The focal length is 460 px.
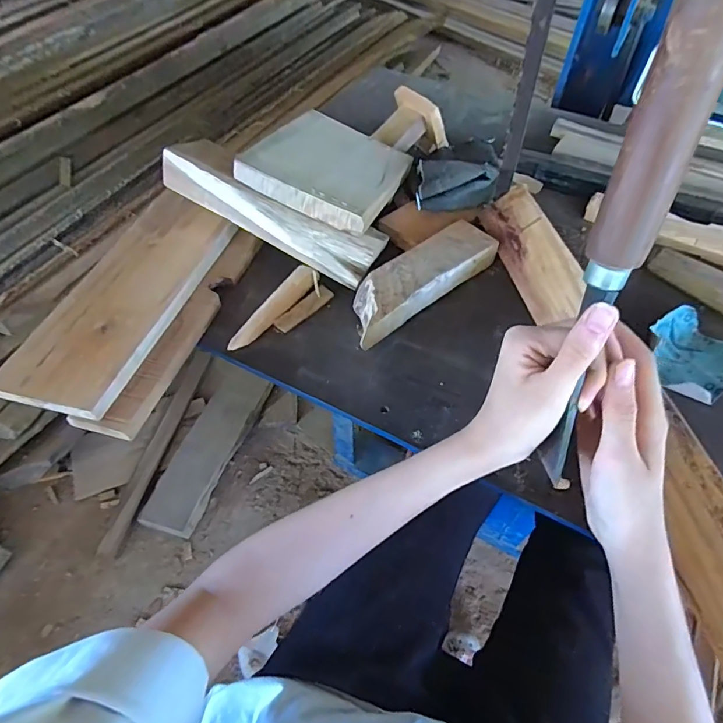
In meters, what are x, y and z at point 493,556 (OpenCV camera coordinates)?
(0.312, 0.462, 1.047)

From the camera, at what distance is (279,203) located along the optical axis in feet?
1.555

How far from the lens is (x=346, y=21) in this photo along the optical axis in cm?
197.2

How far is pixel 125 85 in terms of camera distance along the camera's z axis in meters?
1.363

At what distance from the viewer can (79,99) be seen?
1291 mm

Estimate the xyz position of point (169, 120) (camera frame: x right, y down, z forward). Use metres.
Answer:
(-0.594, -0.744, 1.467)

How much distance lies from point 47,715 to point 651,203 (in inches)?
15.06

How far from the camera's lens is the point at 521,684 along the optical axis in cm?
48.3

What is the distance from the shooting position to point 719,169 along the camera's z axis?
2.010ft

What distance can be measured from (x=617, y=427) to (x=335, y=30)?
2194mm

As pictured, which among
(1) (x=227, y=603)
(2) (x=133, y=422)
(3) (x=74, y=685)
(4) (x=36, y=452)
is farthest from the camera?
(4) (x=36, y=452)

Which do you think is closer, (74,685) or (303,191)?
(74,685)

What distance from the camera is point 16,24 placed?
1.213 metres

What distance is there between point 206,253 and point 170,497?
0.774 m

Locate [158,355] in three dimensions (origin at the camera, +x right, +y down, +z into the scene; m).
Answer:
(-0.190, -0.005, 0.430)

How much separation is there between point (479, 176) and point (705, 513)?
38.2 centimetres

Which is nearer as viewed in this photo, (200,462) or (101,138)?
(200,462)

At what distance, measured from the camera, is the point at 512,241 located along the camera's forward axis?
49.7 centimetres

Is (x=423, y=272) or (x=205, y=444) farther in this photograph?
(x=205, y=444)

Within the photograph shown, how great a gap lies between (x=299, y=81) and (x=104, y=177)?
0.896 metres

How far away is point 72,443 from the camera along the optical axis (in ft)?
3.719

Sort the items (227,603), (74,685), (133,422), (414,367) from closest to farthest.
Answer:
(74,685)
(227,603)
(133,422)
(414,367)

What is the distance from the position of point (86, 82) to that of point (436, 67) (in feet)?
6.016
